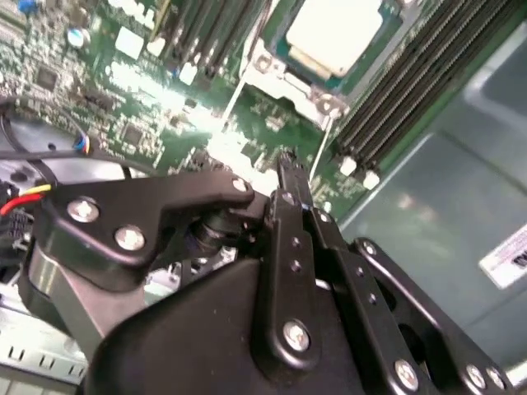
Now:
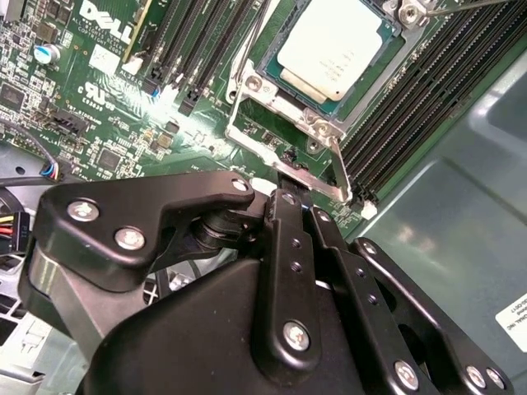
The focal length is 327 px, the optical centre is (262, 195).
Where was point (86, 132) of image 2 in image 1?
[112, 109]
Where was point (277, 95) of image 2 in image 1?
[285, 72]
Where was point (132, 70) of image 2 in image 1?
[156, 50]
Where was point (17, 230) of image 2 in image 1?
hidden
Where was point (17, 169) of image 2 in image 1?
[49, 146]
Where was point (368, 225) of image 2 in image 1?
[371, 195]
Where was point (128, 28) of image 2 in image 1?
[150, 11]
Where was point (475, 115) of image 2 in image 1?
[470, 90]
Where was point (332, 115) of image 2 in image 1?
[337, 90]
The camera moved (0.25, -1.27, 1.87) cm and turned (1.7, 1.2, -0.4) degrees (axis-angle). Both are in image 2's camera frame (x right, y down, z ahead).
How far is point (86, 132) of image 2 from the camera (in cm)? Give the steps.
Same point in image 1: (112, 109)
Lens distortion: small
Without the rotation = (112, 109) rotated by (-1.7, -1.2, 0.4) degrees = (105, 117)
Disparity in x = 105 - 86 = 19 px
Pixels from centre = 105 - 262 = -157 px
Depth = (focal length * move right - pixels from centre * move ahead) / disparity = (327 * 0.25 - (-157) * 1.87) / 19 = (81.75 - (-293.59)) / 19 = 375.34 / 19 = 19.8 cm
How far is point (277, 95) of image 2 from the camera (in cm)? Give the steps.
Same point in image 1: (285, 72)
Lens distortion: small
Without the rotation = (285, 72) rotated by (-1.7, -1.2, 0.4) degrees = (279, 83)
Disparity in y = 83 - 95 = -12 px
Pixels from centre = 83 - 195 = -112 px
Depth = (focal length * move down - pixels from centre * move ahead) / disparity = (327 * (-1.27) - (-112) * 1.87) / (-12) = (-415.29 - (-209.44)) / (-12) = -205.85 / (-12) = 17.2 cm
